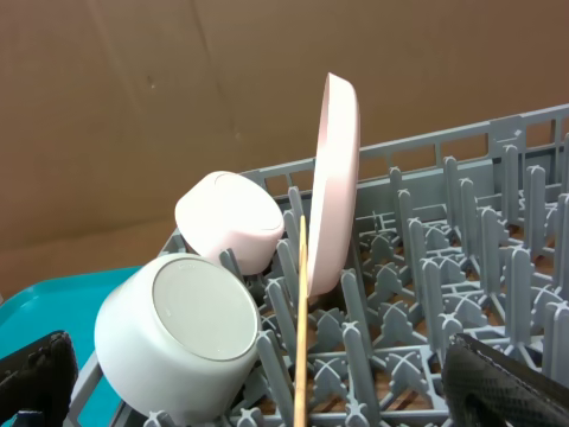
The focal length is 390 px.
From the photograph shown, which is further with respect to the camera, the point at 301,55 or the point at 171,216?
the point at 171,216

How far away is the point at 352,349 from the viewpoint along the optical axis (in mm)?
221

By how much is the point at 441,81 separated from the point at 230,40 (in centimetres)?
29.6

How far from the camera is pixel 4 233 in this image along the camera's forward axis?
29.82 inches

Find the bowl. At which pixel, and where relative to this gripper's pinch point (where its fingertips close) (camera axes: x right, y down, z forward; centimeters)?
(192, 326), offset (-5.1, 3.6, 14.3)

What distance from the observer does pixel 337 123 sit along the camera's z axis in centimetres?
25.3

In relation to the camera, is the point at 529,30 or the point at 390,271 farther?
the point at 529,30

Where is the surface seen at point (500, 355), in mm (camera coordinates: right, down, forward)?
(44, 29, 82)

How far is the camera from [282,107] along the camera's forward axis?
0.573 metres

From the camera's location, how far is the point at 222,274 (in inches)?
11.51

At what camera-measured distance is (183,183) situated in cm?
65.2

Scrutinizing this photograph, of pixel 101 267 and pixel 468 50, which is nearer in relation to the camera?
pixel 468 50

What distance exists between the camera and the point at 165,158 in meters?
0.631

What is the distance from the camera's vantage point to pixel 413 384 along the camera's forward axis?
266 mm

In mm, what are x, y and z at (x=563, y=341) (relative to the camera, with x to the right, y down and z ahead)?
(140, 64, 202)

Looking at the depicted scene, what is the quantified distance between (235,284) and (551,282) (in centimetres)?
24.7

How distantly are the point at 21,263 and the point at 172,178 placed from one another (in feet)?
1.114

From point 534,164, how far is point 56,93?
670 millimetres
